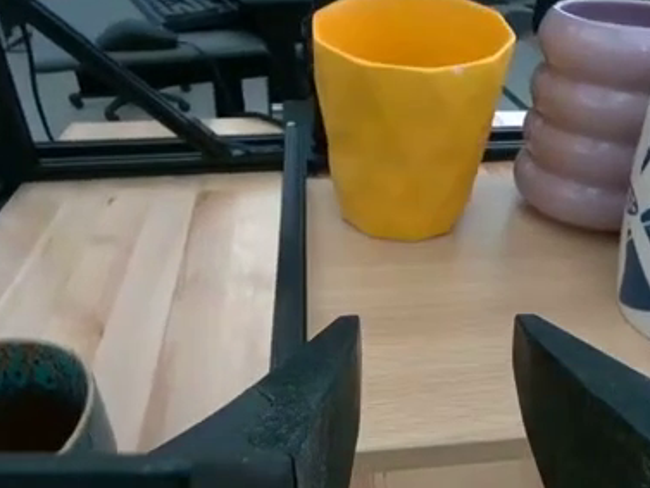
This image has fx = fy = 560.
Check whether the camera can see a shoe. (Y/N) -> N
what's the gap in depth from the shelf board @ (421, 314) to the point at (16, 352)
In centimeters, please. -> 4.3 centimeters
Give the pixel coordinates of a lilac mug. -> (600, 107)
